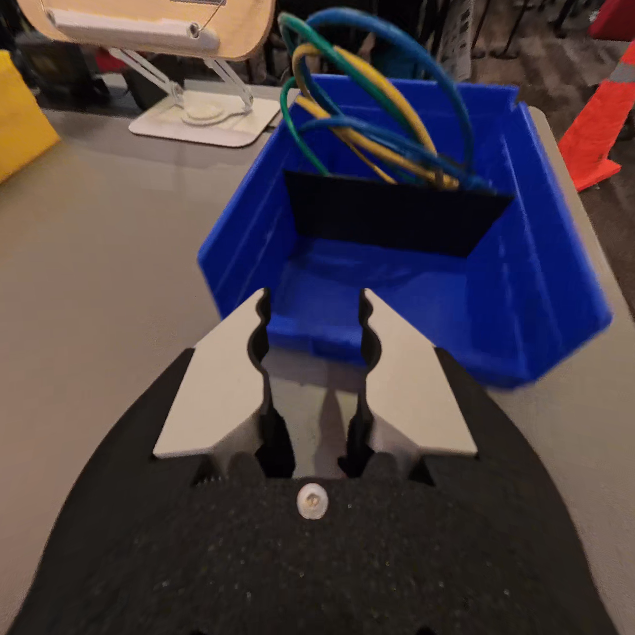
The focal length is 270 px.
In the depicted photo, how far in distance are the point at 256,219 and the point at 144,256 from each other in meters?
0.168

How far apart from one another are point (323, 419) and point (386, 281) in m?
0.146

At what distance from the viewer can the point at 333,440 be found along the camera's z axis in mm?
193

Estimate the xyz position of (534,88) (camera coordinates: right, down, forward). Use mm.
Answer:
(1662, -1748, 2036)

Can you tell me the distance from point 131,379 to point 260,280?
0.135 m

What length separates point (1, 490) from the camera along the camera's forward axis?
181 millimetres

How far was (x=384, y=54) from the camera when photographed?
1733mm

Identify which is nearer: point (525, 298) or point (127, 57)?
point (525, 298)

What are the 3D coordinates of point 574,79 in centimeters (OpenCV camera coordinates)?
(203.2, -188.3, 210.8)

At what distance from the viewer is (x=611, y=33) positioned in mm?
2541

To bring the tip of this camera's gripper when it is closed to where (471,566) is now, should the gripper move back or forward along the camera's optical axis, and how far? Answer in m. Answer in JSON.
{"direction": "back", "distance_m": 0.110}

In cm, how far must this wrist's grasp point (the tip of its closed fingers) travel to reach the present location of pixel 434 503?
11.7

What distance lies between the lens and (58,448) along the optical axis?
0.194 metres

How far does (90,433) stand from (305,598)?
23.6cm

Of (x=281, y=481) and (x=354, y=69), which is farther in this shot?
(x=354, y=69)

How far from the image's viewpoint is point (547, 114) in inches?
71.50

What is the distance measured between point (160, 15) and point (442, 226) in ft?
1.298

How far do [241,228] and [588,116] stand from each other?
180.5 centimetres

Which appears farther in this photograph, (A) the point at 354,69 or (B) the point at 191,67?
(B) the point at 191,67

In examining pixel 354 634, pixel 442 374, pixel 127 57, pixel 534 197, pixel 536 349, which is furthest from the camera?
pixel 127 57

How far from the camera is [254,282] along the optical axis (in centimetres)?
21.9

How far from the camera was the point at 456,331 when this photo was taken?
0.772 ft

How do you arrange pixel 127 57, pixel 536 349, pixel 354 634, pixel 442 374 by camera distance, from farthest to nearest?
pixel 127 57 > pixel 536 349 > pixel 442 374 > pixel 354 634

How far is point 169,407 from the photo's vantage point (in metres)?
0.072

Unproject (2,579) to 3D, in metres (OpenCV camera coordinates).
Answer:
(-0.185, 0.154, 0.157)

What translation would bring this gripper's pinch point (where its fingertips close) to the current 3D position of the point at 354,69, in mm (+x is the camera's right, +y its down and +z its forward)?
(25, -146, 21)

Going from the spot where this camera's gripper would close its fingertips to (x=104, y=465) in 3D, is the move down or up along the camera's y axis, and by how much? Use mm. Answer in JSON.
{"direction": "down", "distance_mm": 48}
